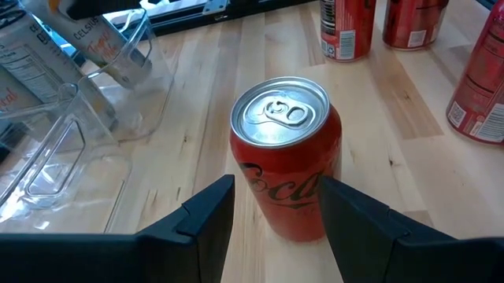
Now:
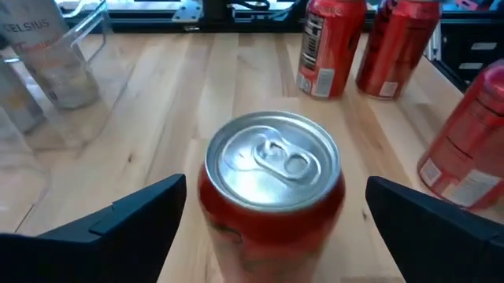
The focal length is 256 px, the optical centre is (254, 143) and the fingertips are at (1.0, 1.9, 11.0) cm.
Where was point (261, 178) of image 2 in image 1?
[271, 127]
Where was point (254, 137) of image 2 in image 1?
[265, 99]
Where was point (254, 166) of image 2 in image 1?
[265, 119]
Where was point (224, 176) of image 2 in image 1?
[245, 129]
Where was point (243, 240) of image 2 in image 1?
[263, 172]
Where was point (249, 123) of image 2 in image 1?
[261, 90]
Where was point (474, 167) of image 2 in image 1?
[497, 102]
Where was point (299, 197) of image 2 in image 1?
[299, 135]
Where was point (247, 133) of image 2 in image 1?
[260, 97]
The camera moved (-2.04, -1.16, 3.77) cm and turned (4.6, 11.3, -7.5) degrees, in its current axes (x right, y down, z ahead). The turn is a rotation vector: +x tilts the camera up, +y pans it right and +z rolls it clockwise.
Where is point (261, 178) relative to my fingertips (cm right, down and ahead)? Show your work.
Match in image 1: (271, 127)
Lens distortion: small
Corrected for the turn = (271, 127) rotated by (-4.6, -11.3, 7.5) degrees = (221, 147)
Disparity in x = 221 - 261 = -40 px
Pixels from centre = 221 - 254 = -33 px
Depth = (focal length * move right - pixels from centre * move ahead) / disparity = (256 * (-2.04) - (-33) * 3.77) / (-40) = (-522.24 - (-124.41)) / (-40) = -397.83 / (-40) = 9.9 cm
Right of the camera = (x - centre x) * depth / focal length = (261 - 254) * 9.9 / 256 = 0.3 cm
Down from the camera = (y - centre y) * depth / focal length = (178 - 143) * 9.9 / 256 = 1.4 cm
From the fingertips = (right, down, depth) - fingertips = (0.3, 1.4, 9.9) - (1.0, 1.9, 11.0) = (-0.7, -0.5, -1.1) cm
If I closed now, would that point be between the fingertips? yes
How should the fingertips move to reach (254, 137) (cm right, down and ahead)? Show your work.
Match in image 1: (265, 99)
Lens distortion: small
Corrected for the turn = (265, 99) rotated by (-4.6, -11.3, 7.5) degrees = (219, 118)
Disparity in x = 219 - 254 = -35 px
Pixels from centre = 219 - 254 = -35 px
Depth = (focal length * move right - pixels from centre * move ahead) / disparity = (256 * (-2.04) - (-35) * 3.77) / (-35) = (-522.24 - (-131.95)) / (-35) = -390.29 / (-35) = 11.2 cm
Right of the camera = (x - centre x) * depth / focal length = (254 - 254) * 11.2 / 256 = 0.0 cm
Down from the camera = (y - centre y) * depth / focal length = (137 - 143) * 11.2 / 256 = -0.3 cm
From the fingertips = (right, down, depth) - fingertips = (0.0, -0.3, 11.2) - (1.0, 1.9, 11.0) = (-1.0, -2.2, 0.2) cm
If I closed now, would that point be between the fingertips? no
